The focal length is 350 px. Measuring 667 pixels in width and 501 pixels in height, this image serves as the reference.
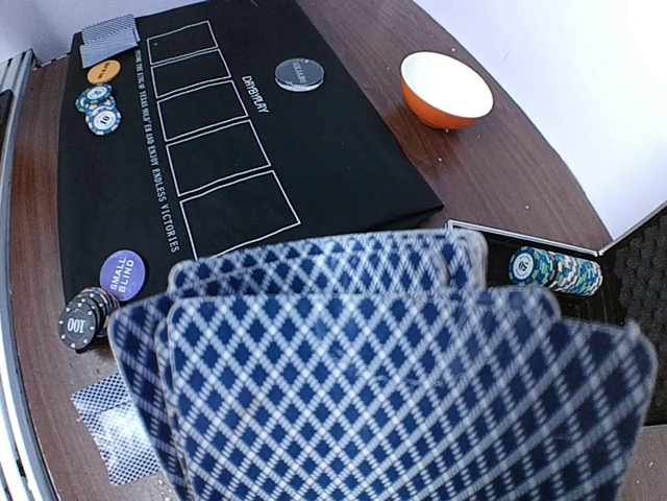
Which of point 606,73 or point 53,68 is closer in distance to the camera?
point 606,73

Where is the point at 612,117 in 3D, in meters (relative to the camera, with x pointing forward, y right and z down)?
(0.350, 0.364, -0.173)

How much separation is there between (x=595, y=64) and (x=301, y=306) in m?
0.52

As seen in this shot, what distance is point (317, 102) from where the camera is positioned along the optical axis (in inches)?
15.20

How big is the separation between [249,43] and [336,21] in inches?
6.14

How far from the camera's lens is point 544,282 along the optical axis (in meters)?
0.30

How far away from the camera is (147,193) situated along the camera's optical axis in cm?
30.5

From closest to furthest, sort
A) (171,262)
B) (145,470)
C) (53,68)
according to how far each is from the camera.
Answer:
(145,470) → (171,262) → (53,68)

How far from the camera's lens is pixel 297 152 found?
0.35 m

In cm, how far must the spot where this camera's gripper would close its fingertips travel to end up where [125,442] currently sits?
23.4

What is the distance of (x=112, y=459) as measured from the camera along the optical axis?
207 mm

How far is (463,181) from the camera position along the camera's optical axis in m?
0.38

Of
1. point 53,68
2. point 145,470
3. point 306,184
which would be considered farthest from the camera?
point 53,68

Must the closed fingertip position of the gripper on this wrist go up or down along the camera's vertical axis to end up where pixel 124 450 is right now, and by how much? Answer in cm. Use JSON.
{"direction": "down", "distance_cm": 10.6}

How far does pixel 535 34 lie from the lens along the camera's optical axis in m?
0.40

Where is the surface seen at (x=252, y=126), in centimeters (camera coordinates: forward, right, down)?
(35.7, -9.2, -13.0)

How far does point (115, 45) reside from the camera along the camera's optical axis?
14.87 inches

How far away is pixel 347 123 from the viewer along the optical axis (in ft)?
1.23

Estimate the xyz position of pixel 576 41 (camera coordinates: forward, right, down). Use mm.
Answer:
(350, 327, -283)

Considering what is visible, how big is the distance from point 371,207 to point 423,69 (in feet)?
0.70

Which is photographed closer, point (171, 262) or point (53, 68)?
point (171, 262)

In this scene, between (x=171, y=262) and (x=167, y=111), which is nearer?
(x=171, y=262)

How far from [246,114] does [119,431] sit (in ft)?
1.10

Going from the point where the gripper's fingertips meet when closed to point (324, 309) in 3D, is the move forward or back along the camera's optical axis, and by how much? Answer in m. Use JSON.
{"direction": "back", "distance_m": 0.046}

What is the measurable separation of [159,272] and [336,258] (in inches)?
10.34

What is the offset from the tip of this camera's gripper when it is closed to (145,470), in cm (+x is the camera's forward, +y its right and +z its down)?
(11.5, -15.0, 11.6)

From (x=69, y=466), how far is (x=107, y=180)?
0.27 meters
